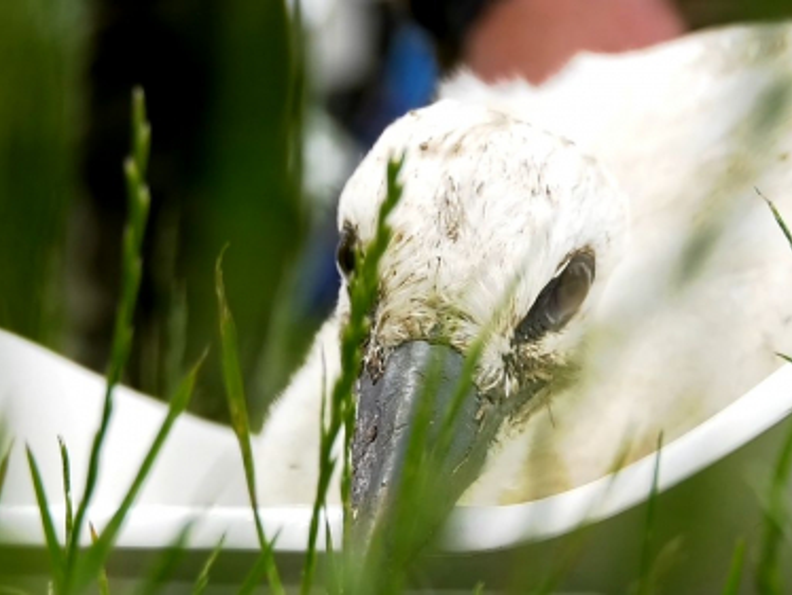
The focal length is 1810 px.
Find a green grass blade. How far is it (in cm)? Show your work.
Position in the image: (123, 305)
Edges: (73, 572), (140, 89)
Apparent size = sqrt((140 - 73)**2 + (572 - 89)**2) = 488 px
Physical size ~ 10.5 cm
Distance = focal length * physical size / apparent size = 1810 * 10.5 / 488 = 38.9 cm
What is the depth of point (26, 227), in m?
0.34
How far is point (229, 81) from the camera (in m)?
0.36
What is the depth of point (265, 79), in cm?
36.2
